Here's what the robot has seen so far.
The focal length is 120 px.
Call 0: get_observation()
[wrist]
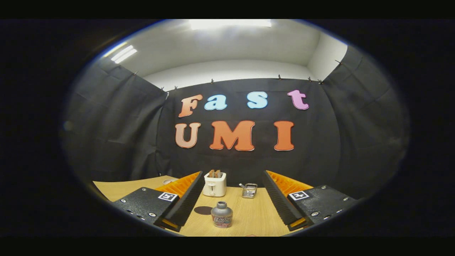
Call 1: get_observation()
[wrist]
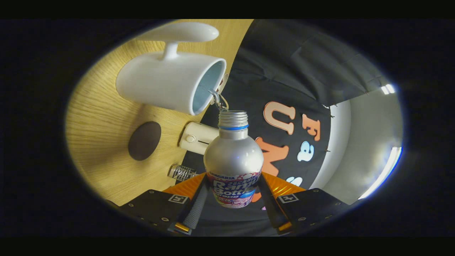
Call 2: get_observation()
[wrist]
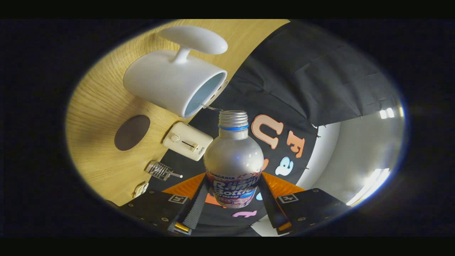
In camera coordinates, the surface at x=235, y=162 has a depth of 10.0 cm.
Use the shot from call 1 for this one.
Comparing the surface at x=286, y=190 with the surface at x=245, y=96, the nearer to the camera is the surface at x=286, y=190.
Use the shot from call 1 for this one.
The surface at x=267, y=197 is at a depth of 9.4 cm.
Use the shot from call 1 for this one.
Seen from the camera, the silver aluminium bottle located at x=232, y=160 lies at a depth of 10.0 cm.
